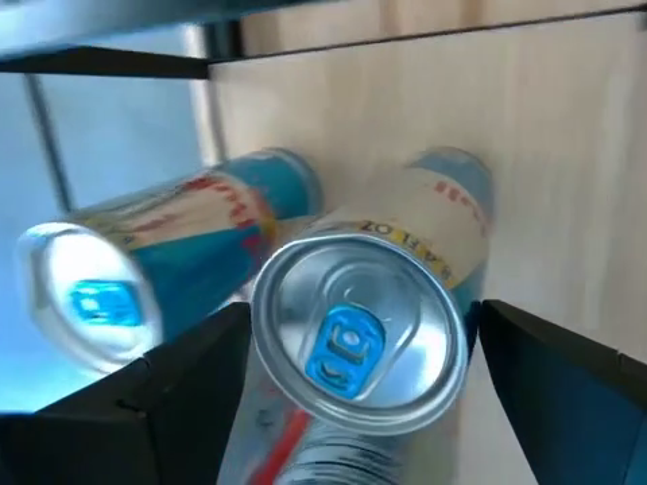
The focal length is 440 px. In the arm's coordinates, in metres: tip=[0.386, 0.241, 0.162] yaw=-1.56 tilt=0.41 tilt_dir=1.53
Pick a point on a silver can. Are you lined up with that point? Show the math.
Silver can: at (353, 337)
Where the gripper would land: (369, 322)
Gap right in the image ≈ -0.001 m
Gap up in the image ≈ 0.000 m
Image right, in the arm's axes = (cos(yaw), sin(yaw)) = (cos(-1.56), sin(-1.56)) = (0.011, -1.000)
Image up, in the arm's axes = (-sin(yaw), cos(yaw)) = (1.000, 0.011)
Move = gap right × image right + gap up × image up = -0.001 × (0.011, -1.000) + 0.000 × (1.000, 0.011) = (0.000, 0.001) m
Goal = tip + move = (0.386, 0.241) + (0.000, 0.001) = (0.386, 0.242) m
Length of the move = √(0.000² + 0.001²) = 0.001 m
Lined up (within 0.02 m)? 0.001 < 0.02, so yes
